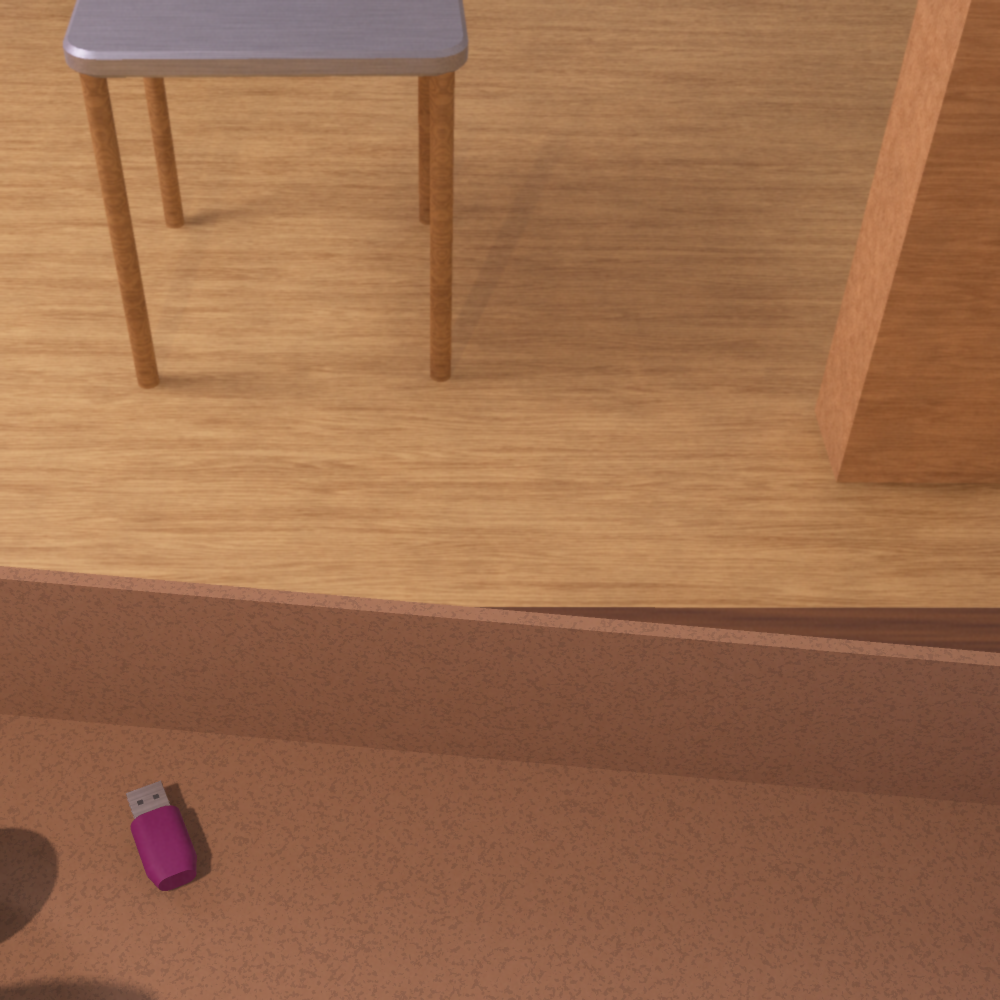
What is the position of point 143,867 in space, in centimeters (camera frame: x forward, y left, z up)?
(44.0, 11.5, -11.9)

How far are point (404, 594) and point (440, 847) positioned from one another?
1.076 metres

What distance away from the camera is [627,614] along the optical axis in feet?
1.740

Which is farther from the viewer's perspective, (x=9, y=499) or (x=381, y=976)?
(x=9, y=499)

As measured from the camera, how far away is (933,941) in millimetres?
431

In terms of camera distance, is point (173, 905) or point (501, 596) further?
point (501, 596)

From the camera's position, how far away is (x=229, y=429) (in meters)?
1.713

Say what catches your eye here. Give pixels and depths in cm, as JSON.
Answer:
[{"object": "USB stick", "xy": [161, 838], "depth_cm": 43.6}]

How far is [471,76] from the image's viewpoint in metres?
2.426

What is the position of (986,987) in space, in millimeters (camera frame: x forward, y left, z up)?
(420, -150, -150)

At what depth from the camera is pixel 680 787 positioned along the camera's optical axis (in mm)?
469

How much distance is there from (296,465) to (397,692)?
123.8 cm

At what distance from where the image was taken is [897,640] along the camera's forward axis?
525 millimetres

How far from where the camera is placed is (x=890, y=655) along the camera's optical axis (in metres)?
0.421

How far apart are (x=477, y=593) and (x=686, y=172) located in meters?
0.990

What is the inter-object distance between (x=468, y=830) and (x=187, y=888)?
9.2cm

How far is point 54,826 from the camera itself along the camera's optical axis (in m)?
0.450

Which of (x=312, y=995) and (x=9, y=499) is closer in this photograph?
(x=312, y=995)
